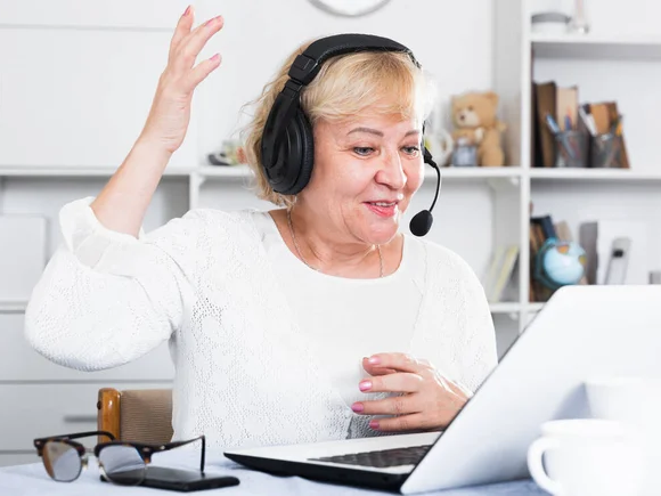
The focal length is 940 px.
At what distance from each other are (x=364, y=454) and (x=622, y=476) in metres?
0.29

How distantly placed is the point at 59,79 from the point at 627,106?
1.81 m

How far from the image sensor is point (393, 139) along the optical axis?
1.39m

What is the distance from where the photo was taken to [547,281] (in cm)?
283

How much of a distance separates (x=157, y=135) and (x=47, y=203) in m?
1.93

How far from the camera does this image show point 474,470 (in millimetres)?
770

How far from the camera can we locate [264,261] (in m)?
1.42

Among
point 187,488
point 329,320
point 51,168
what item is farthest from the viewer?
point 51,168

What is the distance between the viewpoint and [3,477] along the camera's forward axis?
0.82 m

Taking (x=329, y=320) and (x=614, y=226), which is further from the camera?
(x=614, y=226)

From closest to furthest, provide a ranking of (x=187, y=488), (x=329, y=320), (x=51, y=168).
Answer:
(x=187, y=488), (x=329, y=320), (x=51, y=168)

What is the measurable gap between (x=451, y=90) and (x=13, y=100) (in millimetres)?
1354

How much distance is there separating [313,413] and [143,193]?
382 millimetres

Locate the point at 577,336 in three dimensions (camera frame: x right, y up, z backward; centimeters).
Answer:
(19, -7, -71)

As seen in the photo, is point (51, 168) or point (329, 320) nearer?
point (329, 320)

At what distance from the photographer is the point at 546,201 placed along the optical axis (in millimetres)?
3097

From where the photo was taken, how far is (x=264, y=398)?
1.31 m

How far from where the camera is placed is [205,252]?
139 cm

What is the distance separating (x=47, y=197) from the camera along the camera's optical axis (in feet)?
9.84

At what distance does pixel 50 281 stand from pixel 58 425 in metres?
1.66

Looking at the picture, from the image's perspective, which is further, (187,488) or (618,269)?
(618,269)

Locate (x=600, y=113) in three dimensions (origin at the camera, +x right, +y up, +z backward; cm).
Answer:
(85, 42, -297)

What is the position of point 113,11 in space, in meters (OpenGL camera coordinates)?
(-0.63, 0.68, -2.72)
